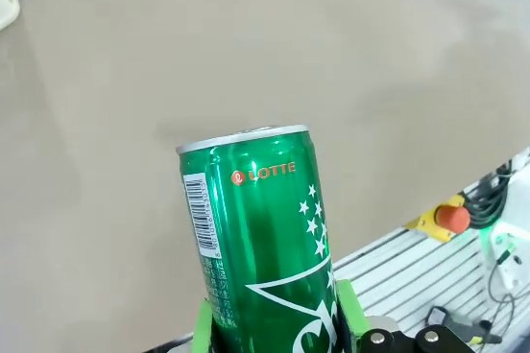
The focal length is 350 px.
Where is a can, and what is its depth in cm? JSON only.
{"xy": [264, 273], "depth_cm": 10.9}
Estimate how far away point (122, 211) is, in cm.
30.9
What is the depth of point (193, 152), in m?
0.109
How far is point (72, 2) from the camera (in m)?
0.271
